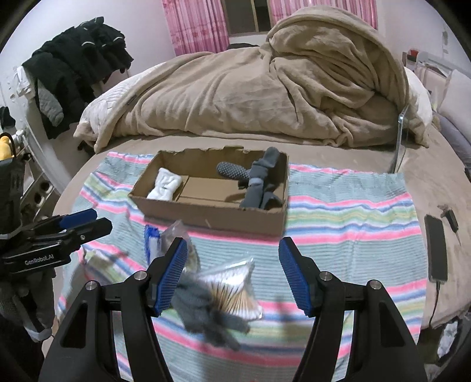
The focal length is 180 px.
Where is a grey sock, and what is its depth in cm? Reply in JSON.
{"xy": [206, 314], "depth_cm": 17.4}
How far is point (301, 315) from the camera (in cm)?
17.5
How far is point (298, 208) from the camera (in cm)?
28.6
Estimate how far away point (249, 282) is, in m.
0.215
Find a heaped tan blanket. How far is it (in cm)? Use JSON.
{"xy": [265, 97], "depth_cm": 42.0}
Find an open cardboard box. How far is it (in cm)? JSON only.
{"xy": [212, 210], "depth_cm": 23.7}
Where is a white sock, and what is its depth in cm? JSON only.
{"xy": [165, 184], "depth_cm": 32.3}
